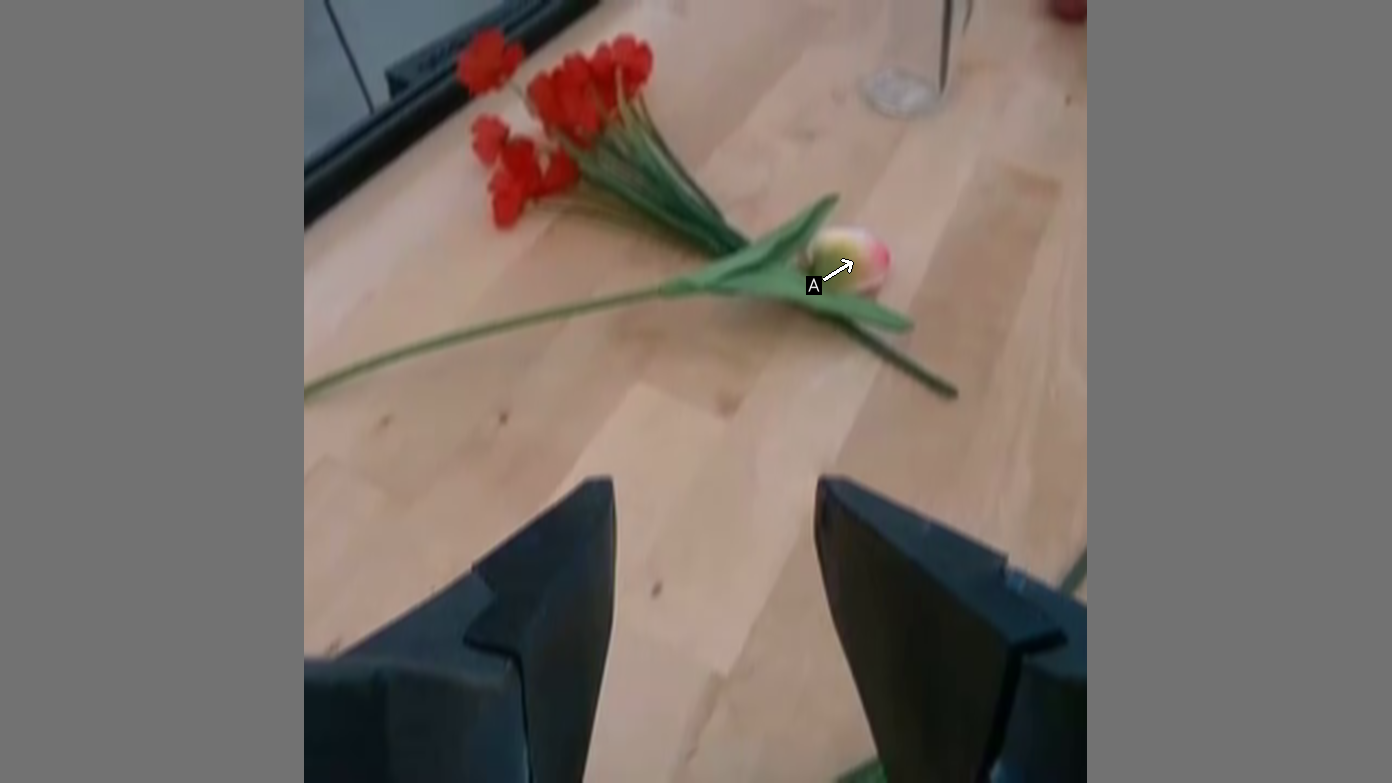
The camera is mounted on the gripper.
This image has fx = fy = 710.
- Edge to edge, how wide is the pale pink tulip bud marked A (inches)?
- around 1.7 inches
